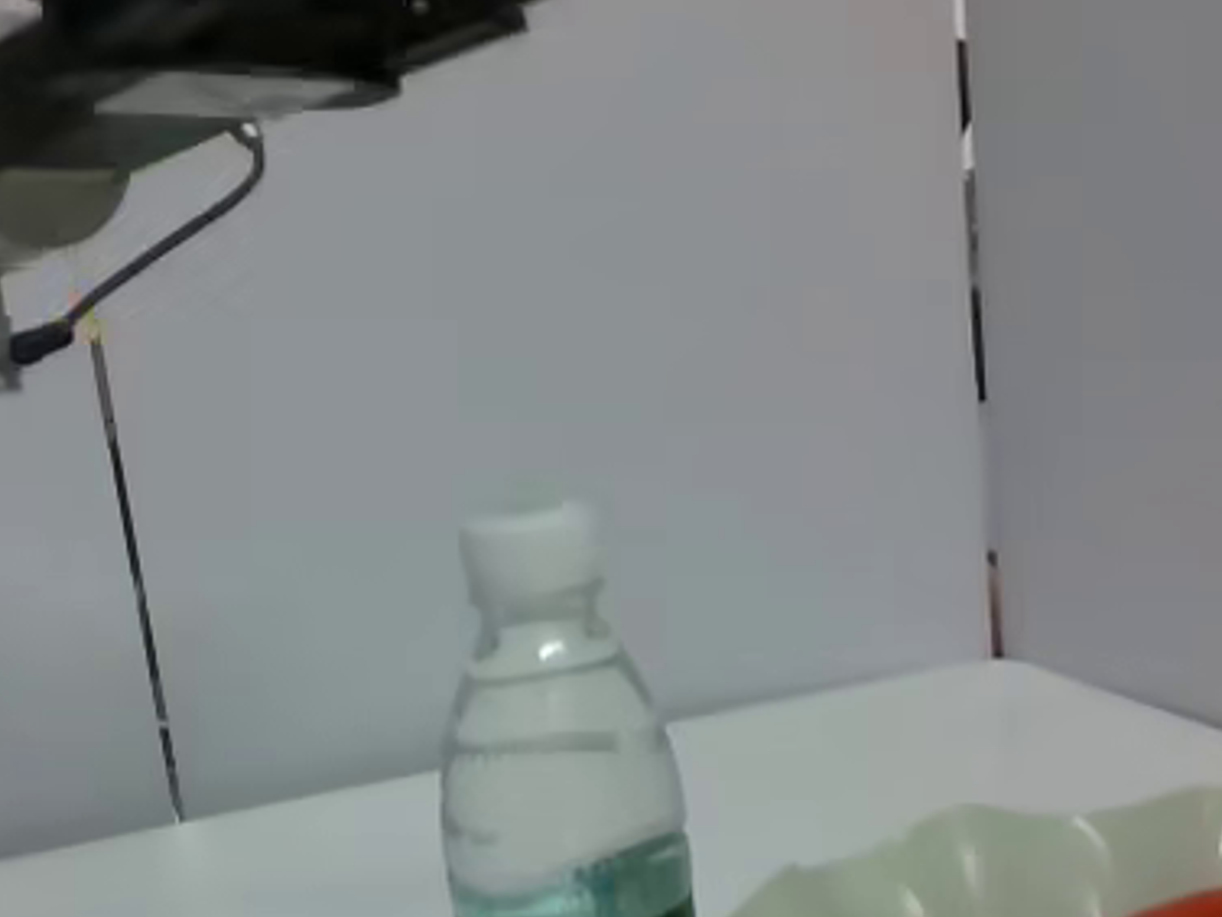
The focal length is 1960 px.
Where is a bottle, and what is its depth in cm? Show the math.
Position in the image: (563, 782)
Edges: (452, 886), (688, 861)
Size in pixels = sqrt((688 - 452)**2 + (886 - 861)**2) = 237 px
True size ~ 5.7 cm
Depth = focal length * true size / size in pixels = 1960 * 5.7 / 237 = 47.1 cm
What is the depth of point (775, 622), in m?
0.94
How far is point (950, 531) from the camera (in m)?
0.95
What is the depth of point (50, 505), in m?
0.86
